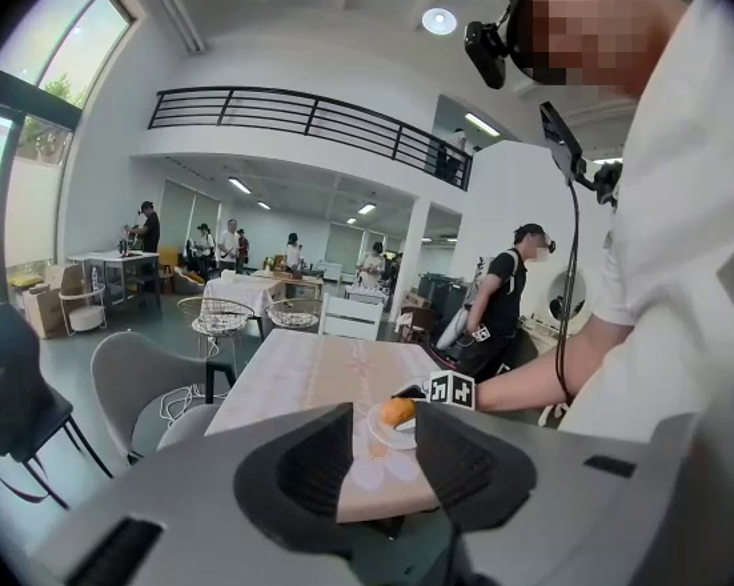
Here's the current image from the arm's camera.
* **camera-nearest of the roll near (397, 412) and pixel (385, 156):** roll near (397, 412)
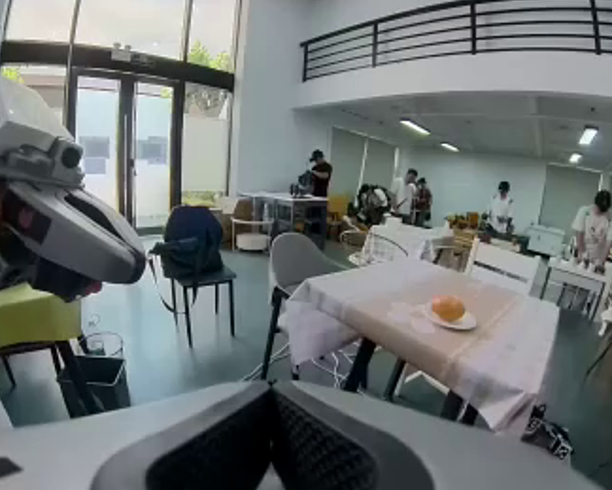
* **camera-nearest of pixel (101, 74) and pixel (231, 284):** pixel (231, 284)
